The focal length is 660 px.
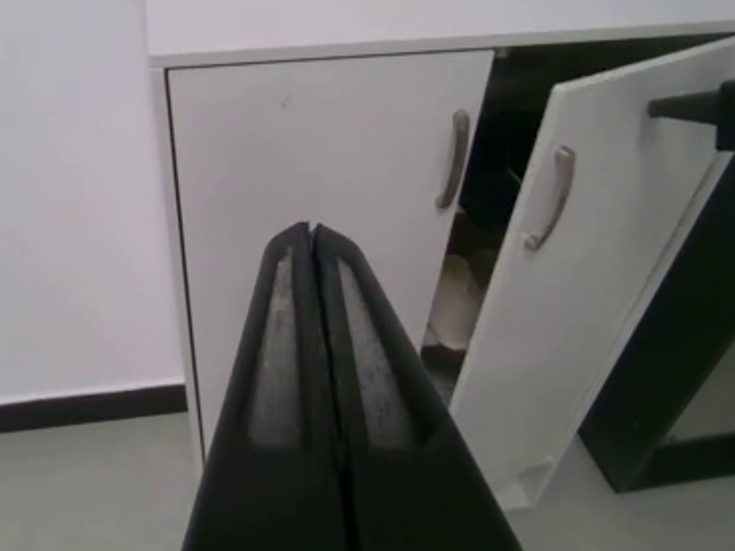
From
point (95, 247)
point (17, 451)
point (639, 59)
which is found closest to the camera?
point (639, 59)

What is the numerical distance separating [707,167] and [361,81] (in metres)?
0.42

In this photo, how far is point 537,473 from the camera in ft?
3.91

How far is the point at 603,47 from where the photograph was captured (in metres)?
0.67

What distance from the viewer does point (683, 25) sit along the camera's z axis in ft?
2.07

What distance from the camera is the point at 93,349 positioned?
1.12m

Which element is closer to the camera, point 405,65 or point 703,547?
point 405,65

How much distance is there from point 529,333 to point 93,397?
0.81m

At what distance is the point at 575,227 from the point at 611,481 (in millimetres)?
754

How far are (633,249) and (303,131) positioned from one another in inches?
17.18

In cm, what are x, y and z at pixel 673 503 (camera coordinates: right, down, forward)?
(56.4, 42.8, 133.1)

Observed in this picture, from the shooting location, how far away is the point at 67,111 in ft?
2.69

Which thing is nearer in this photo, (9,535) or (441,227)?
(441,227)

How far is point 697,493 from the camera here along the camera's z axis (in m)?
1.36

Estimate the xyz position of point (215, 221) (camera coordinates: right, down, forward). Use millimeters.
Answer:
(-145, -51, 608)

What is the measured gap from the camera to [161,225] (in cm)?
96.4

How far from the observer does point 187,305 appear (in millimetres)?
656

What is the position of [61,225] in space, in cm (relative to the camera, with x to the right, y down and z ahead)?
(-46.2, -7.6, 93.3)

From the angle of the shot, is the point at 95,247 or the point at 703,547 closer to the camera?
the point at 95,247

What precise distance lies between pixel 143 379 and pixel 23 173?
0.50m

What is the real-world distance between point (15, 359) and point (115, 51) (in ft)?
2.00

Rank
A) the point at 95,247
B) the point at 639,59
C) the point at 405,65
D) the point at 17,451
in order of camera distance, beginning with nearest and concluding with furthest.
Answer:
the point at 405,65 < the point at 639,59 < the point at 95,247 < the point at 17,451

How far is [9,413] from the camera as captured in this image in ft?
3.76
